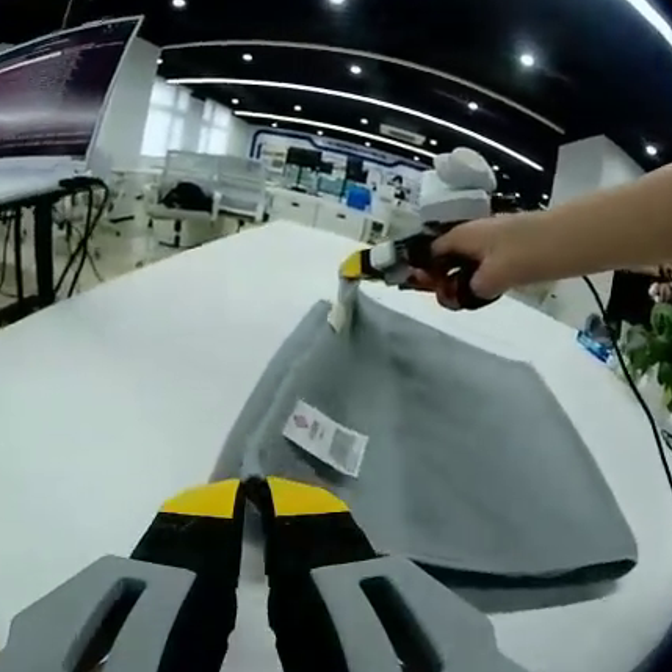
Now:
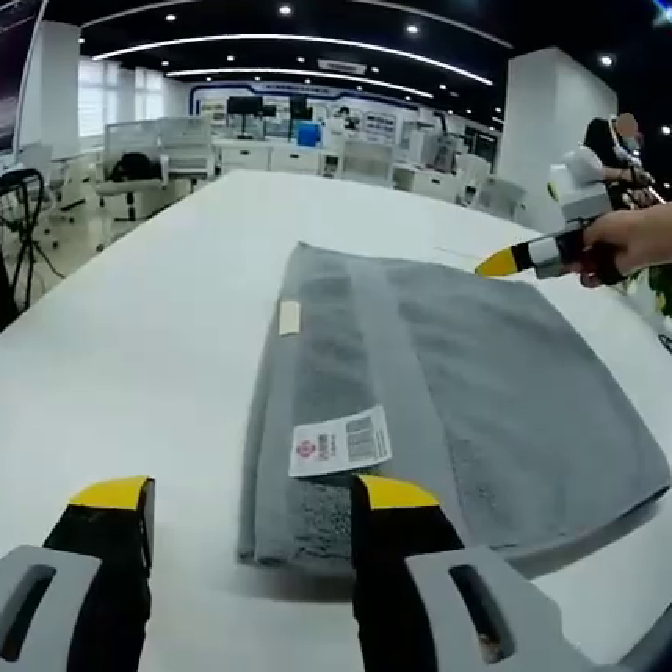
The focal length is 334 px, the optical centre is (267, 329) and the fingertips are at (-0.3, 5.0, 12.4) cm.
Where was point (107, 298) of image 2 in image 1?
[141, 305]
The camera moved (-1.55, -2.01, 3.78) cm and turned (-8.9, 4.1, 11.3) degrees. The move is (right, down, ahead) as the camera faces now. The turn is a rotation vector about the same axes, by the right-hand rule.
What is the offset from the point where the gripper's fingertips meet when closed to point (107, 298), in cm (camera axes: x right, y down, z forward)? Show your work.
Match in image 1: (141, 305)
Lens distortion: too large to triangulate
Estimated depth ~ 27.8 cm
Right of the camera ~ -14.6 cm
Down from the camera ~ -2.8 cm
Offset = (right, down, depth) - fingertips = (-14.6, -2.8, 27.8) - (-0.3, 5.0, 12.4) = (-14.3, -7.8, 15.4) cm
Would the fingertips close on that exact spot? no
